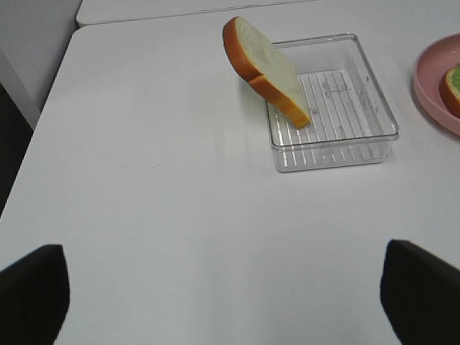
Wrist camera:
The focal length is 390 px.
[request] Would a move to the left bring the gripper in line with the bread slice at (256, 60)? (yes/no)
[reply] No.
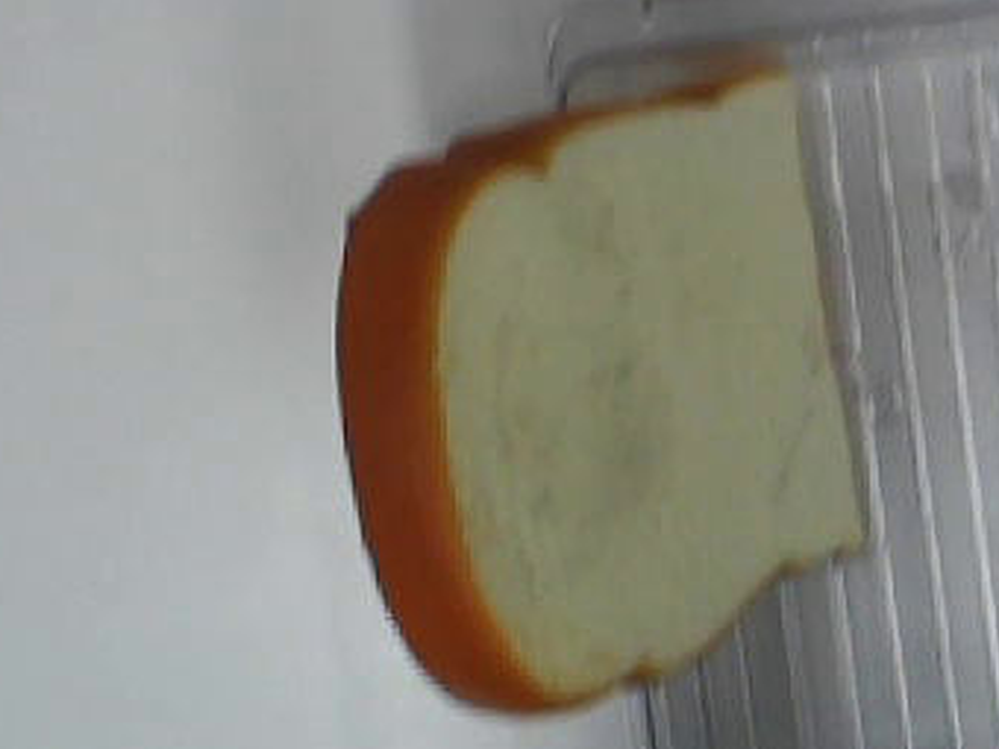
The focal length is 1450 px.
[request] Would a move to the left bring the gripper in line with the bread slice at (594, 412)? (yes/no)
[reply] No.
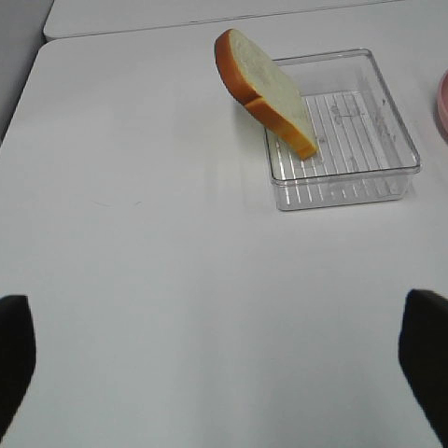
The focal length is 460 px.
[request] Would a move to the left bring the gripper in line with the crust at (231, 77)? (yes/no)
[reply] No.
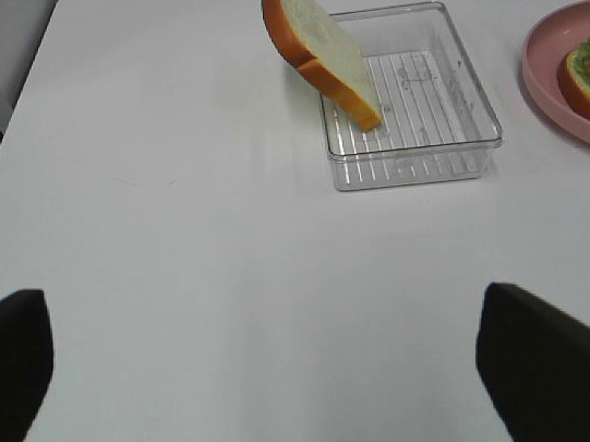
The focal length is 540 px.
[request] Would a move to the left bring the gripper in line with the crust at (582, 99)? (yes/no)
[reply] No.
